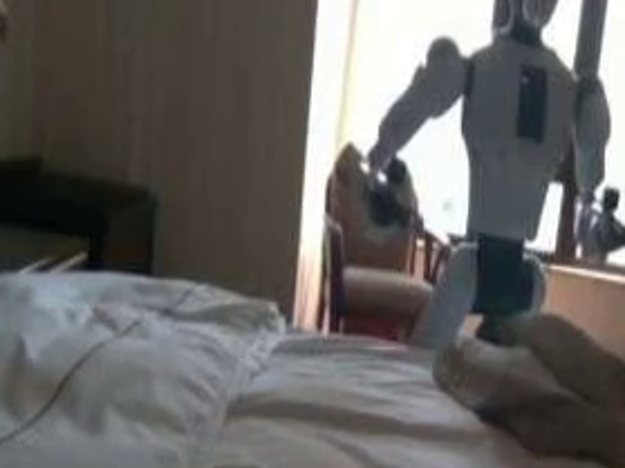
(1) Please estimate how far point column 131, row 45 lies from point column 601, row 372.
[1] 5.60 metres
[2] 2.61 metres
Solution: [2]
(2) depth from camera for point column 160, row 245
[1] 3.45 metres
[2] 6.50 metres
Solution: [1]
(3) Could you estimate how far point column 601, row 372 is from the camera?
[1] 2.52 metres
[2] 0.67 metres
[3] 1.30 metres
[4] 0.35 metres
Solution: [3]
